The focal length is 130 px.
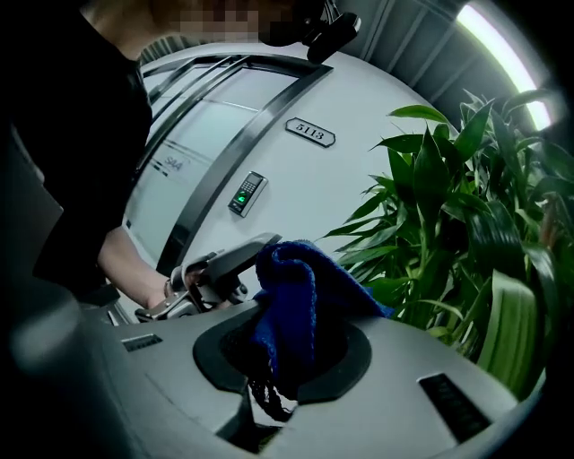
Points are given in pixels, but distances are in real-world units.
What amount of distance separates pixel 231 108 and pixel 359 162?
2.861 ft

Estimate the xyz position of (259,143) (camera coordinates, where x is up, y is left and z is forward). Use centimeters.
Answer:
(41.4, 13.8, 58.4)

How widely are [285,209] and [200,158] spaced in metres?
0.587

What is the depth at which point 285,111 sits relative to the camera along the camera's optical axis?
60.3cm

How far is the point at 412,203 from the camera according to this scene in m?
0.217

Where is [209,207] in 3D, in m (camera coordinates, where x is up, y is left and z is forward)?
(0.096, 0.344, 0.541)

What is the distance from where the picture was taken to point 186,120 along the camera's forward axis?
2.259 feet

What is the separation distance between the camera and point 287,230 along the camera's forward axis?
528 mm

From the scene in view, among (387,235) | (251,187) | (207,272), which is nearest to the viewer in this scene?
(207,272)

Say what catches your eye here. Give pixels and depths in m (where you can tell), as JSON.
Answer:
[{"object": "cloth", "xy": [296, 287]}, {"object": "plant", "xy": [448, 205]}, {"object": "number plate", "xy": [308, 133], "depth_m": 0.580}]

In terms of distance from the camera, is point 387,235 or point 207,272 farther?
point 387,235

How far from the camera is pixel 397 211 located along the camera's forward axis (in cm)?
27.1

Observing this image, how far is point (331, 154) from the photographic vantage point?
56.7 centimetres

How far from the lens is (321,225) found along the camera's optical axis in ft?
1.729

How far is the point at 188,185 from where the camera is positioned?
2.012 ft

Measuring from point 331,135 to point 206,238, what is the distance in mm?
758

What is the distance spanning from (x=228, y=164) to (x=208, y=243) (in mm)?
356

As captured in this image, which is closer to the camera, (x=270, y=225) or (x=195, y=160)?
(x=270, y=225)
